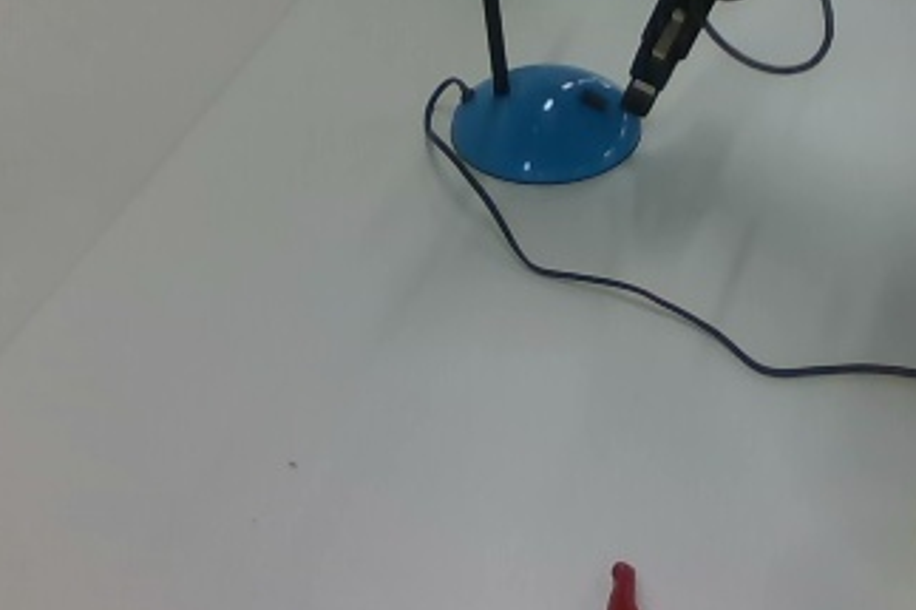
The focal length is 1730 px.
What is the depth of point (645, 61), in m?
1.14
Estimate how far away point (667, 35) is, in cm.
113.3
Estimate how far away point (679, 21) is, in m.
1.14
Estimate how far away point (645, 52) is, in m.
1.13
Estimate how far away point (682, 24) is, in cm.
113.6
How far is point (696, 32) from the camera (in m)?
1.16
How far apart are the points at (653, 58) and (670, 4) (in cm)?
3.7
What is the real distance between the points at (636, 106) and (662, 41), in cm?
9.3
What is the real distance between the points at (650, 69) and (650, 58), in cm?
2.1
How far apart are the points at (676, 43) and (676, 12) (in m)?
0.03
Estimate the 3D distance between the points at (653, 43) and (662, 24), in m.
0.02
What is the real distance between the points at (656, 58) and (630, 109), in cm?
9.4
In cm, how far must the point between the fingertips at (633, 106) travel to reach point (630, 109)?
1.4
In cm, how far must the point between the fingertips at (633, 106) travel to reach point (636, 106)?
1.6
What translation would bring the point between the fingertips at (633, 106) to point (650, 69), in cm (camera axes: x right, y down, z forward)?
0.6, -2.1, -8.1
